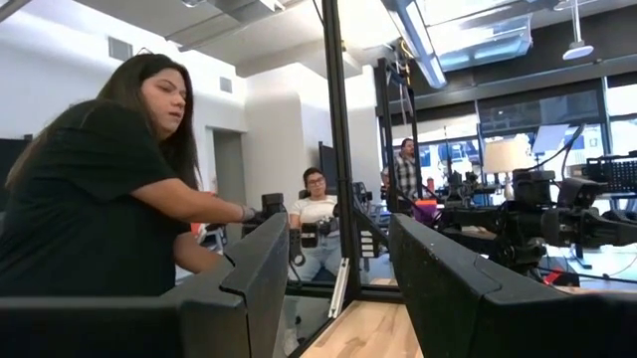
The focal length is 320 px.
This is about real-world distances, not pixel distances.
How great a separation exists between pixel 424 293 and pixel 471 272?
18 millimetres

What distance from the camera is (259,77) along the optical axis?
17.367 ft

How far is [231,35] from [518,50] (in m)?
3.90

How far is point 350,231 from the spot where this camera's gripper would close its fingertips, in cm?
72.2

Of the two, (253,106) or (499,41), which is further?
(253,106)

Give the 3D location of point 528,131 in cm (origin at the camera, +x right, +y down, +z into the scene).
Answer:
(301.0, -65.2, 459.1)

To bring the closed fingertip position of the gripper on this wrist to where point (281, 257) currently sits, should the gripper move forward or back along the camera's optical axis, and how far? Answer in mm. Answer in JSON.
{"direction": "back", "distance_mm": 18}

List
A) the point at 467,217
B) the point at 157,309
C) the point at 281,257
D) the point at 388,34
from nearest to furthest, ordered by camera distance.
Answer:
the point at 157,309
the point at 281,257
the point at 467,217
the point at 388,34

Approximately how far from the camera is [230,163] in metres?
5.19

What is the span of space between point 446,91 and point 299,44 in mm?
2344

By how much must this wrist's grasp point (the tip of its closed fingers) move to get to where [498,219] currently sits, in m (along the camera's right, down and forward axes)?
(0.374, 0.070, 0.576)

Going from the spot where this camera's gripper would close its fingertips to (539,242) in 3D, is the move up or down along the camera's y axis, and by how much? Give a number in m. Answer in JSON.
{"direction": "down", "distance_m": 0.112}

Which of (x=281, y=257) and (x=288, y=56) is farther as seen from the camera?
(x=288, y=56)

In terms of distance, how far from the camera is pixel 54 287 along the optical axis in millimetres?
553

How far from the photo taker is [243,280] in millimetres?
64

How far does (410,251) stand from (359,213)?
740mm

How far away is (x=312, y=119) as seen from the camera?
514.7 centimetres

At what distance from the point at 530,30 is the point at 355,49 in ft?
7.54

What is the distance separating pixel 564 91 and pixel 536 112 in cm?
43.1

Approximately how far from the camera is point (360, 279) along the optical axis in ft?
2.78

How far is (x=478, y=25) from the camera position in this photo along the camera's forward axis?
3.97 m

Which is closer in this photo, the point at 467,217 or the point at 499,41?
the point at 467,217

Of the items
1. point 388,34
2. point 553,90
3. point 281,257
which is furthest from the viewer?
point 553,90

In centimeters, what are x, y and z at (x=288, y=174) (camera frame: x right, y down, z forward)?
(-43.5, -4.6, 496.8)

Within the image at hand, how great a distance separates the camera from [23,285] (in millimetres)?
536

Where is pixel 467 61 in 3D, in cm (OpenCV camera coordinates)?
(216.0, -167.0, 463.1)

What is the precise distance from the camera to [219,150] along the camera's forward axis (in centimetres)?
510.0
